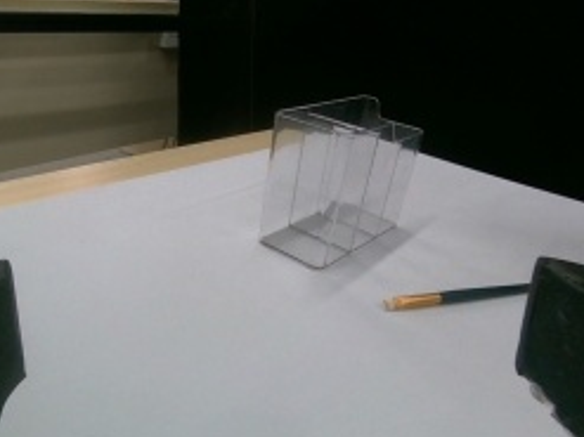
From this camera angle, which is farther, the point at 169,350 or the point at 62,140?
the point at 62,140

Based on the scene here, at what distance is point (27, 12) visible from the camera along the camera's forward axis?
101.8 centimetres

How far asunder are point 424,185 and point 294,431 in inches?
15.40

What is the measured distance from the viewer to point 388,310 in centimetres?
34.1

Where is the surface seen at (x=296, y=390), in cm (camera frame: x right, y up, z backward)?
(0.2, -8.7, -25.8)

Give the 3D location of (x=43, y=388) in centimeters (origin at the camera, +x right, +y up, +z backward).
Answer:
(-11.8, -8.1, -22.7)

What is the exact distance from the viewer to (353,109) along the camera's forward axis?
439 millimetres

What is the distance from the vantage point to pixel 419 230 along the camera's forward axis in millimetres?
466

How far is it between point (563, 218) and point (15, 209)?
0.506 metres

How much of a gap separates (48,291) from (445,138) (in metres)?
0.929

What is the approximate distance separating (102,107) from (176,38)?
388mm

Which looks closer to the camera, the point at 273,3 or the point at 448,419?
the point at 448,419

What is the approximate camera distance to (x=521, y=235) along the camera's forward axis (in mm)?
487

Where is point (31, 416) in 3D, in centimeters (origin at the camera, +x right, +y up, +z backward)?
(-11.6, -8.9, -21.1)

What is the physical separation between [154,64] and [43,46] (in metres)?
0.472

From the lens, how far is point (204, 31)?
4.712 feet

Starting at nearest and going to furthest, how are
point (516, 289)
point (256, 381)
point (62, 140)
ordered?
point (256, 381)
point (516, 289)
point (62, 140)

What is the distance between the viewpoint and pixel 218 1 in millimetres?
1388

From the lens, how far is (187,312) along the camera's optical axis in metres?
0.302

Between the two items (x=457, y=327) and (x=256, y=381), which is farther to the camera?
(x=457, y=327)

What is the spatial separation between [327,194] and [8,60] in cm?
139.9

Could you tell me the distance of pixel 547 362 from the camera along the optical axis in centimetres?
8.5

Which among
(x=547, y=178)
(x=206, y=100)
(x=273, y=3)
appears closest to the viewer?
(x=547, y=178)
